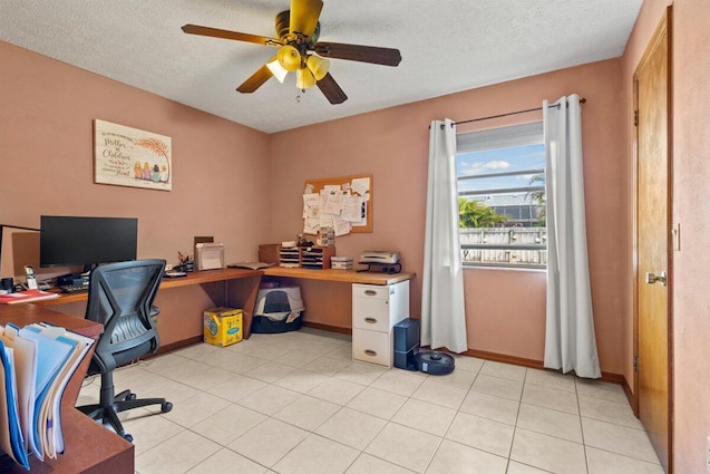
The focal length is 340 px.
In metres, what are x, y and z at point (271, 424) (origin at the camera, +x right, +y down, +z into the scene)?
(-0.51, 1.14, 2.08)

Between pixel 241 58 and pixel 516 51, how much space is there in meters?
2.08

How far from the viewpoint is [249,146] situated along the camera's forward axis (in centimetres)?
427

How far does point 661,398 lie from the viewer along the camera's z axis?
1699mm

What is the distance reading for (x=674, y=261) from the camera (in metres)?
1.53

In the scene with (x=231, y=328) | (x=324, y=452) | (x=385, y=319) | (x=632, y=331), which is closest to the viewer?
(x=324, y=452)

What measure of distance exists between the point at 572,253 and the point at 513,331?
837 millimetres

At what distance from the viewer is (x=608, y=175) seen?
2634mm

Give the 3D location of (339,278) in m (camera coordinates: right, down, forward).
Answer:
(-0.15, 0.39, 3.22)

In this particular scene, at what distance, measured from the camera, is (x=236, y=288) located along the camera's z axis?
155 inches

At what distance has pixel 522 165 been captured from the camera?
3.06 m

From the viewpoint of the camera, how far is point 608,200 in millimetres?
2638

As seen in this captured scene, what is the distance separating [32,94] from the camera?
98.6 inches

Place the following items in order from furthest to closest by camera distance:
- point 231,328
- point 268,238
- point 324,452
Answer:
point 268,238 > point 231,328 > point 324,452

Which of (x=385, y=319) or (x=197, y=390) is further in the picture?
(x=385, y=319)

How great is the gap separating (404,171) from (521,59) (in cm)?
137

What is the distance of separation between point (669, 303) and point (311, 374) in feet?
7.71

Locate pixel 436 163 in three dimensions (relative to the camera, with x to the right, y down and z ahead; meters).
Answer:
(0.77, -0.69, 3.21)

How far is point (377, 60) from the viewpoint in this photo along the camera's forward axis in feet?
6.90

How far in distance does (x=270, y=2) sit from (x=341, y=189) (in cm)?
213

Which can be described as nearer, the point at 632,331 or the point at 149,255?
the point at 632,331

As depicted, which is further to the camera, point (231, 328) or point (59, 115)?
point (231, 328)

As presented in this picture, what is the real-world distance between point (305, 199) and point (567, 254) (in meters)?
2.80
